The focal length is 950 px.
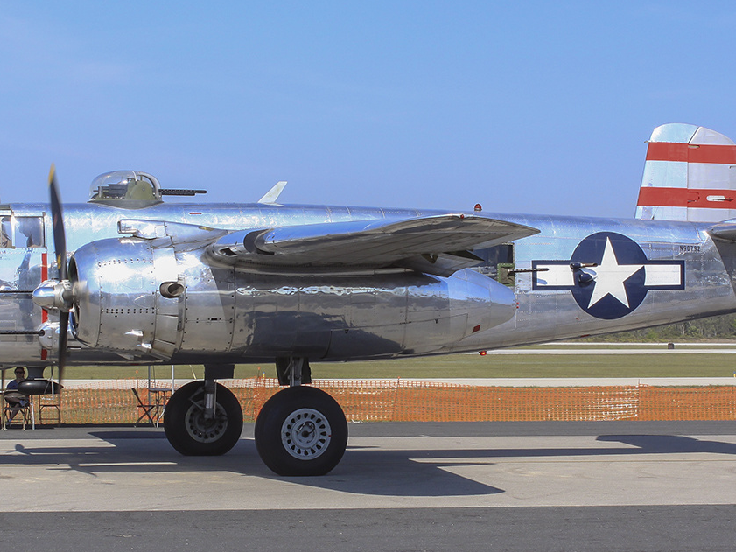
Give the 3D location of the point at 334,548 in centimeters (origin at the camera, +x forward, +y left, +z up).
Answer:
(885, 31, -255)

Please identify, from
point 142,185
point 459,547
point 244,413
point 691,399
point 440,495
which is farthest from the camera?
point 691,399

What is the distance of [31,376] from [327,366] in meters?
33.9

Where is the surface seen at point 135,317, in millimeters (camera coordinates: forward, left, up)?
(12494, 3087, -547)

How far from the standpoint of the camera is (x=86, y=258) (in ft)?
41.2

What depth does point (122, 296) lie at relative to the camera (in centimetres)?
1243

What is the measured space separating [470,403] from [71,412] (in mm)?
11045

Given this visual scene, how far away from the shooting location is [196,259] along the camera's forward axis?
12994 mm

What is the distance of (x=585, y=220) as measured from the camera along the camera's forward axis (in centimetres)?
1675

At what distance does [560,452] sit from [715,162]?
705cm

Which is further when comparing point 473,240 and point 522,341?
point 522,341

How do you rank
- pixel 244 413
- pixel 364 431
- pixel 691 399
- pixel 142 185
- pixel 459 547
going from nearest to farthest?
pixel 459 547 → pixel 142 185 → pixel 364 431 → pixel 244 413 → pixel 691 399

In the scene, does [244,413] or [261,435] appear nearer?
[261,435]

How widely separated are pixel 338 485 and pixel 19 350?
5356mm

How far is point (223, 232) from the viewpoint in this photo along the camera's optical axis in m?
13.9

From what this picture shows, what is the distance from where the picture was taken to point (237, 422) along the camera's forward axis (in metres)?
16.6

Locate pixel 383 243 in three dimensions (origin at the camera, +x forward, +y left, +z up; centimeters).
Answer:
(1262, -20, 43)

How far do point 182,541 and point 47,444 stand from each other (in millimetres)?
9509

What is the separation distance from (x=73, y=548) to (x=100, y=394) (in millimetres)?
21340

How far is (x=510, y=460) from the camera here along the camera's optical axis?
15817mm

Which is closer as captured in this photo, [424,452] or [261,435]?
[261,435]

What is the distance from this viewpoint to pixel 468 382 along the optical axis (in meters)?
38.3

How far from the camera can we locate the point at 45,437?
61.8 feet
